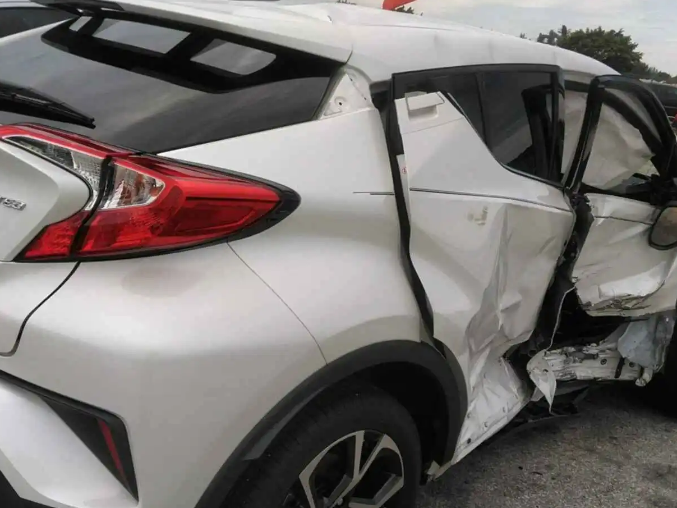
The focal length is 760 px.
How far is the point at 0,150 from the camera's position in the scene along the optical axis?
1.65 m

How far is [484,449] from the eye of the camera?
315 cm

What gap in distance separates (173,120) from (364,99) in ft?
1.73

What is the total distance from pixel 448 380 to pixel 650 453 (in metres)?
1.82

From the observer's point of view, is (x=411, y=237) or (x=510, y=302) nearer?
(x=411, y=237)

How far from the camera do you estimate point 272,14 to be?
85.7 inches

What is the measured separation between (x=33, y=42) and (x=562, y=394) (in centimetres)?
246

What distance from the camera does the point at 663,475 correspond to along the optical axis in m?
3.40

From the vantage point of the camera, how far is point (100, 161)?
5.23 feet

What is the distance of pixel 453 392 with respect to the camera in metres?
2.32

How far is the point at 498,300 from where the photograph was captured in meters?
2.54

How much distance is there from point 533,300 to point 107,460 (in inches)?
68.4

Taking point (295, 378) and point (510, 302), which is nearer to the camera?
point (295, 378)

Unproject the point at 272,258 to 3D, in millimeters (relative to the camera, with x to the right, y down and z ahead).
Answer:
(-150, 11, 1724)

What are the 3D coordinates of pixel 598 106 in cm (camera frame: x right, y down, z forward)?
(102, -57, 307)

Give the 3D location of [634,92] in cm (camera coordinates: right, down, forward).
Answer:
(124, -67, 329)

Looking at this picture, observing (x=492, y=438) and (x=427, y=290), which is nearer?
(x=427, y=290)

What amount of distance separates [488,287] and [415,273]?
431 millimetres

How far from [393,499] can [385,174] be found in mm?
948

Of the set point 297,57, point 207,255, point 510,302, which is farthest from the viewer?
point 510,302

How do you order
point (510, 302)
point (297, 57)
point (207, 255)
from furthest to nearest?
point (510, 302), point (297, 57), point (207, 255)

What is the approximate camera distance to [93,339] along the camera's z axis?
153 centimetres

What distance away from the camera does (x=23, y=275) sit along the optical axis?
162 centimetres
